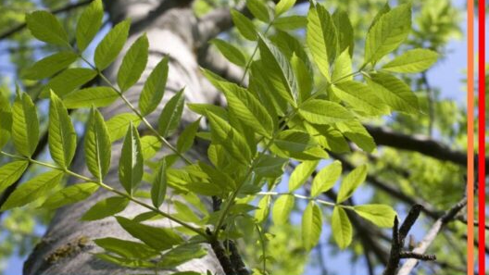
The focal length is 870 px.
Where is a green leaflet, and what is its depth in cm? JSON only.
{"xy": [321, 38], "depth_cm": 80.3}
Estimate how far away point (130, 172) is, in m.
0.79
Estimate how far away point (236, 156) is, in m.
0.78
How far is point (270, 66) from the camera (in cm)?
77.0
